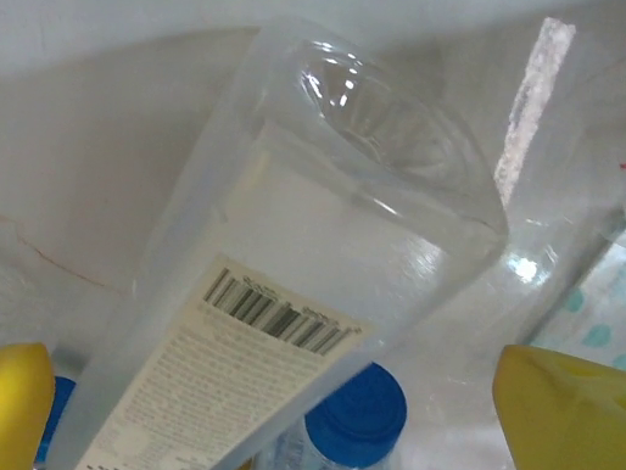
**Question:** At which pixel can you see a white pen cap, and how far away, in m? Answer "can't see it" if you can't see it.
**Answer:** can't see it

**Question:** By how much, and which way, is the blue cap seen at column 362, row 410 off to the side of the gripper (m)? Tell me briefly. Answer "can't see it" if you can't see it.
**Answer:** Probably 0.028 m to the right.

